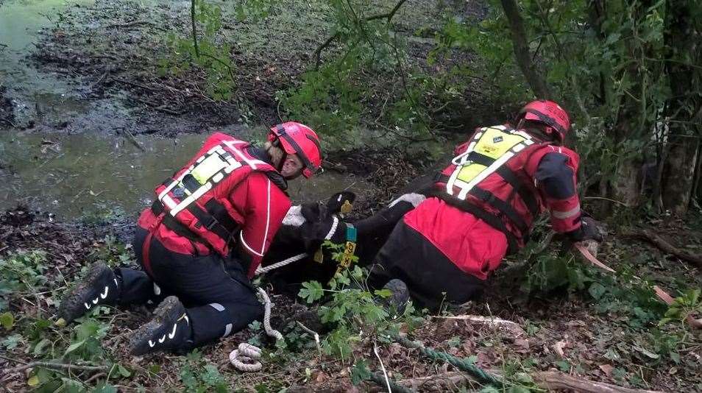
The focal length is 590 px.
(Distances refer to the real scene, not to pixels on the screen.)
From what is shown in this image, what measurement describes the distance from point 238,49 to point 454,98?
10.4 ft

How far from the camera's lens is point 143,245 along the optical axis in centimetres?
395

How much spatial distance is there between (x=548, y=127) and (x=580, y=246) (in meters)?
0.91

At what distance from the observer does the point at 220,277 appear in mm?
4059

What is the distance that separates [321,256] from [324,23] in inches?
264

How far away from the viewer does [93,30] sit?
8.29 meters

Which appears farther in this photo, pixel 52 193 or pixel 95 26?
pixel 95 26

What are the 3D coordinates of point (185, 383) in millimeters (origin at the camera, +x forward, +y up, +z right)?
(2744, -861, -766)

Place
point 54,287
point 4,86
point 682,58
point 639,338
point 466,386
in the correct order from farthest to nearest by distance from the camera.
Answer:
point 4,86, point 682,58, point 54,287, point 639,338, point 466,386

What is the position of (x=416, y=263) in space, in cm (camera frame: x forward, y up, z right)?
(414, -47, 45)

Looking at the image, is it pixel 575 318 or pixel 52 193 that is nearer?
pixel 575 318

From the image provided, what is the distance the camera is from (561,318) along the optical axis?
3.92 metres

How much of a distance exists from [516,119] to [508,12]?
2.93ft

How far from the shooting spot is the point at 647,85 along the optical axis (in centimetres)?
476

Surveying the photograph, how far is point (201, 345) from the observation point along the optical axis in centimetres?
391

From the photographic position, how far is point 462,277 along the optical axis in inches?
162

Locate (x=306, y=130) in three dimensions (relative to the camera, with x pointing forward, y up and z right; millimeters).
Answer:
(4074, 452, -305)

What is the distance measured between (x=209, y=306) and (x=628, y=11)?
3.44 m

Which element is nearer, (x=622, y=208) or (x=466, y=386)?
(x=466, y=386)

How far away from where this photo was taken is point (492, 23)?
5.57m

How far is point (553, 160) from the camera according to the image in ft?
12.7

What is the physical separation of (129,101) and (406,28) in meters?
5.32

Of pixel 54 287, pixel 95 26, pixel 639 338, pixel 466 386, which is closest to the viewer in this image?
pixel 466 386
